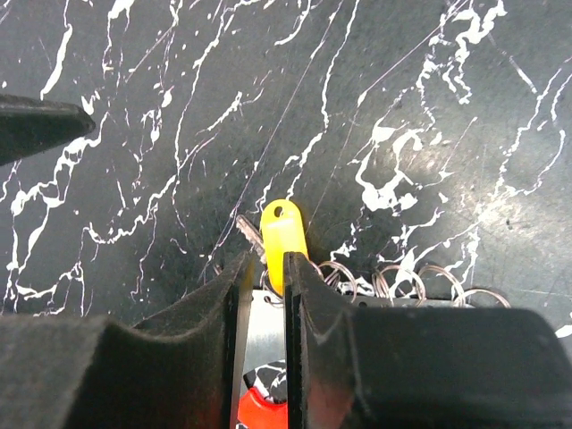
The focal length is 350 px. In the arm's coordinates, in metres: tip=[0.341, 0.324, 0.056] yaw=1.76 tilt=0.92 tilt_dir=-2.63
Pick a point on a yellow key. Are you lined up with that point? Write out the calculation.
Yellow key: at (281, 222)
Spot straight below the gripper: (295, 248)
Error right in the image: about -0.004 m
Error up in the image: about 0.014 m
Image right, in the arm's axes = (cos(yaw), sin(yaw)) = (cos(1.76), sin(1.76)) = (-0.188, 0.982)
Image up, in the arm's axes = (-sin(yaw), cos(yaw)) = (-0.982, -0.188)
Move = error right * image right + error up * image up = -0.004 * (-0.188, 0.982) + 0.014 * (-0.982, -0.188) = (-0.013, -0.007) m
New position = tip + move = (0.341, 0.324) + (-0.013, -0.007) = (0.328, 0.317) m
Length of the move = sqrt((-0.013)^2 + (-0.007)^2) = 0.015 m
Lined up (within 0.02 m)? 0.015 < 0.02, so yes
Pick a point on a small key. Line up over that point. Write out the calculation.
Small key: at (245, 227)
Spot straight below the gripper: (295, 248)
Error right in the image: about -0.029 m
Error up in the image: about 0.011 m
Image right, in the arm's axes = (cos(yaw), sin(yaw)) = (cos(1.76), sin(1.76)) = (-0.188, 0.982)
Image up, in the arm's axes = (-sin(yaw), cos(yaw)) = (-0.982, -0.188)
Move = error right * image right + error up * image up = -0.029 * (-0.188, 0.982) + 0.011 * (-0.982, -0.188) = (-0.005, -0.031) m
New position = tip + move = (0.341, 0.324) + (-0.005, -0.031) = (0.336, 0.293) m
Length of the move = sqrt((-0.005)^2 + (-0.031)^2) = 0.031 m
Lined up to begin with (within 0.02 m)? 0.031 >= 0.02, so no
